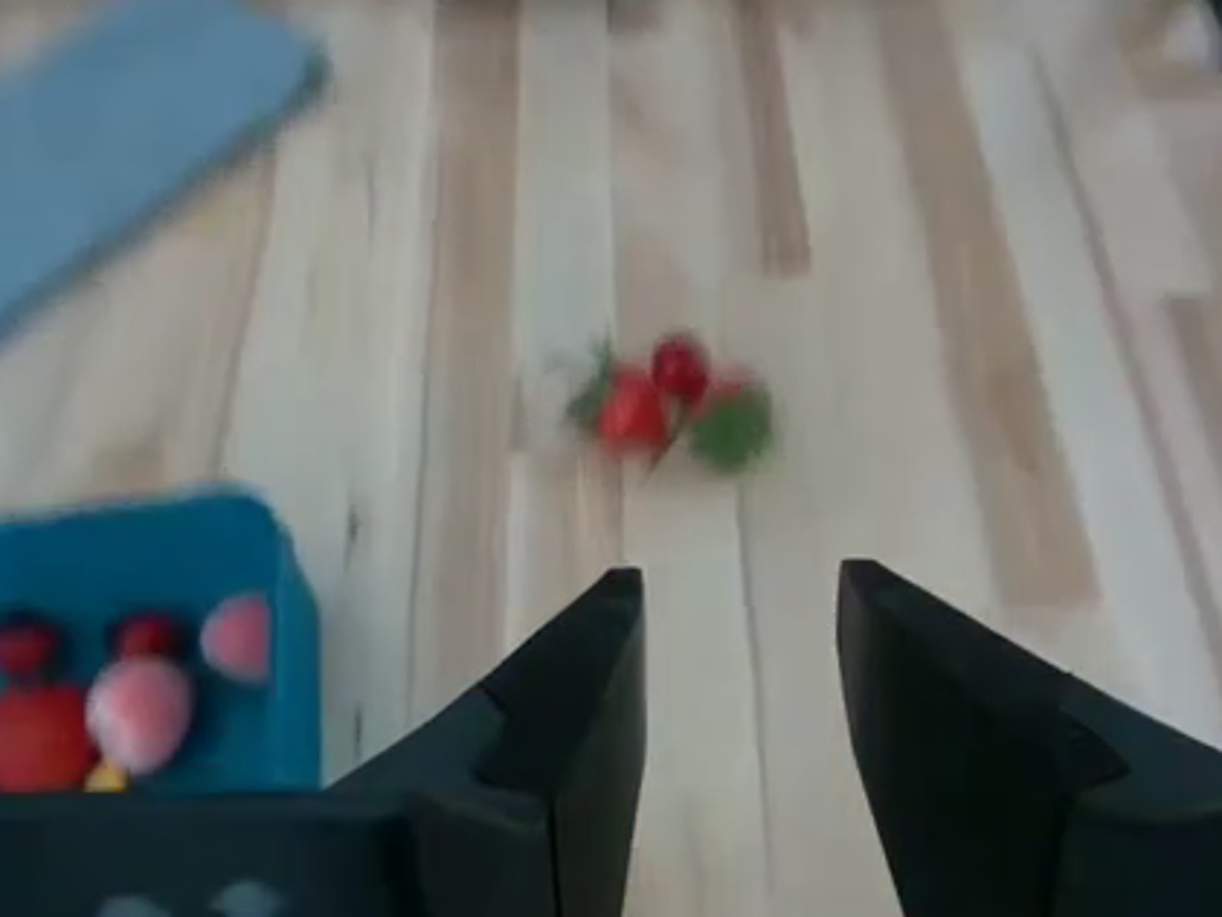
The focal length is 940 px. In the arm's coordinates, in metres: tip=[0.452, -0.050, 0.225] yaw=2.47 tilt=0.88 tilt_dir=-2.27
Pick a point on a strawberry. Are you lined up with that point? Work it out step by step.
Strawberry: at (18, 750)
Going straight down, the gripper lands at: (660, 856)
Gap right in the picture: about -0.199 m
Gap up in the picture: about 0.026 m
Picture right, in the arm's axes = (cos(yaw), sin(yaw)) = (cos(2.47), sin(2.47)) = (-0.783, 0.622)
Picture up, in the arm's axes = (-sin(yaw), cos(yaw)) = (-0.622, -0.783)
Move = gap right * picture right + gap up * picture up = -0.199 * (-0.783, 0.622) + 0.026 * (-0.622, -0.783) = (0.140, -0.144) m
Goal = tip + move = (0.452, -0.050) + (0.140, -0.144) = (0.592, -0.194) m
Distance to move = sqrt(0.140^2 + (-0.144)^2) = 0.201 m
Lined up (within 0.02 m)? 0.201 >= 0.02, so no
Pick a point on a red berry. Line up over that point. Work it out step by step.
Red berry: at (18, 636)
Going straight down, the gripper lands at: (660, 856)
Gap right in the picture: about -0.216 m
Gap up in the picture: about 0.065 m
Picture right, in the arm's axes = (cos(yaw), sin(yaw)) = (cos(2.47), sin(2.47)) = (-0.783, 0.622)
Picture up, in the arm's axes = (-sin(yaw), cos(yaw)) = (-0.622, -0.783)
Move = gap right * picture right + gap up * picture up = -0.216 * (-0.783, 0.622) + 0.065 * (-0.622, -0.783) = (0.129, -0.185) m
Goal = tip + move = (0.452, -0.050) + (0.129, -0.185) = (0.581, -0.235) m
Distance to move = sqrt(0.129^2 + (-0.185)^2) = 0.226 m
Lined up before moving (within 0.02 m)? 0.226 >= 0.02, so no
